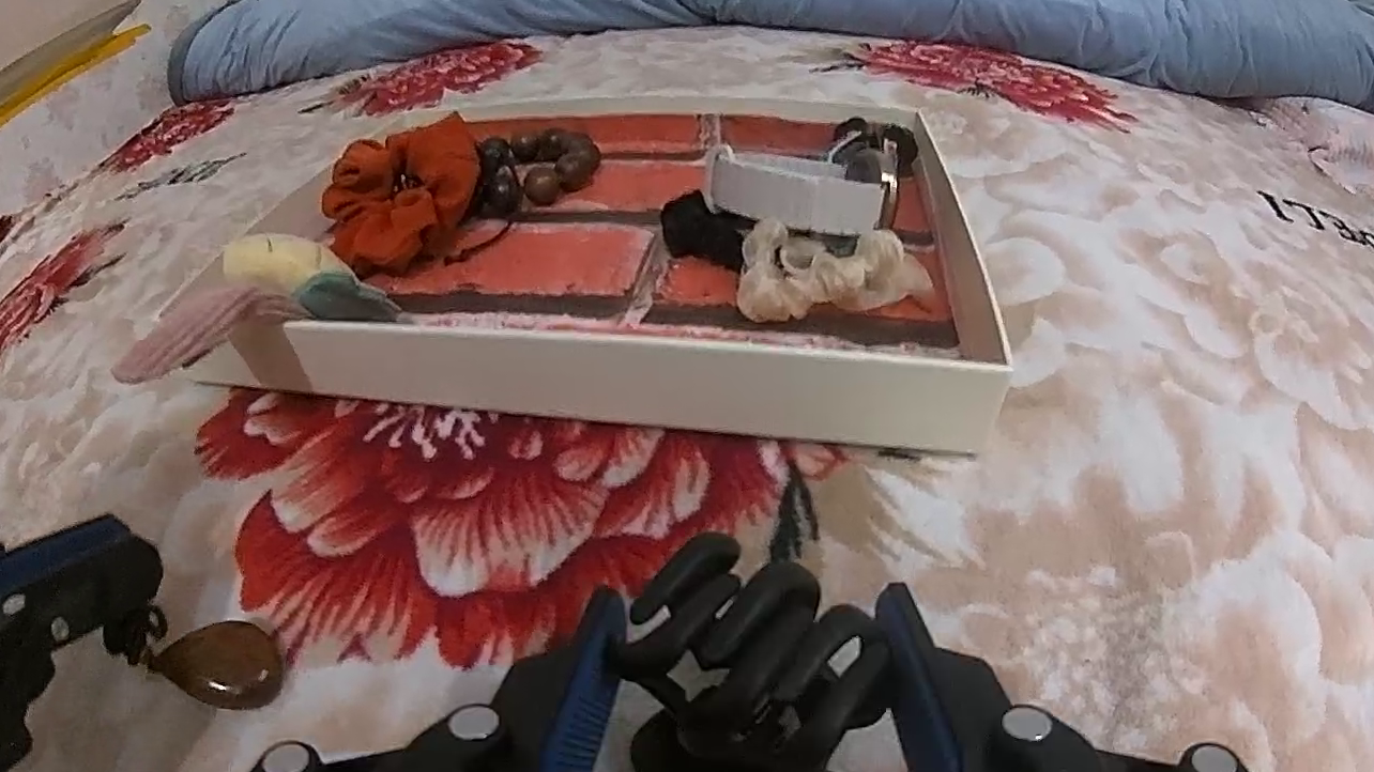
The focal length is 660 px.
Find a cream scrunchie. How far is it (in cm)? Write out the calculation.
Position in the image: (789, 276)
Opposite edges: (743, 270), (926, 270)
Size in the image = 926 − 743 = 183 px
Real size ≈ 6.7 cm
Depth = focal length × real size / size in the image = 660 × 6.7 / 183 = 24.2 cm
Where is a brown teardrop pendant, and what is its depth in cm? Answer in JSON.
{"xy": [224, 662], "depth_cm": 12.4}
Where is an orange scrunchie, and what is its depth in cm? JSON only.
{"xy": [397, 199], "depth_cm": 25.3}
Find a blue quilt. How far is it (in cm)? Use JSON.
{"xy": [1205, 20], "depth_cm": 50.9}
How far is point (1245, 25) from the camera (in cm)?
48.8
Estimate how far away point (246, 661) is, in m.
0.126
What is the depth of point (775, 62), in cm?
52.7
